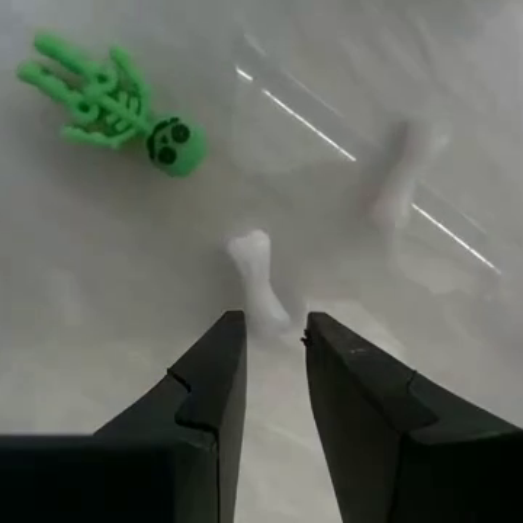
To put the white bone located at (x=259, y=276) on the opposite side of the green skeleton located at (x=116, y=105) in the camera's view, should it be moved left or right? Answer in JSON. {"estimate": "left"}
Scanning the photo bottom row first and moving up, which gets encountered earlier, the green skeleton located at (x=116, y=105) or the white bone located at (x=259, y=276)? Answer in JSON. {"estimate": "the white bone"}
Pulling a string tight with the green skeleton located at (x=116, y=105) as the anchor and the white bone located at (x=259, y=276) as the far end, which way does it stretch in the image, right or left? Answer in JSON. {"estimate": "right"}
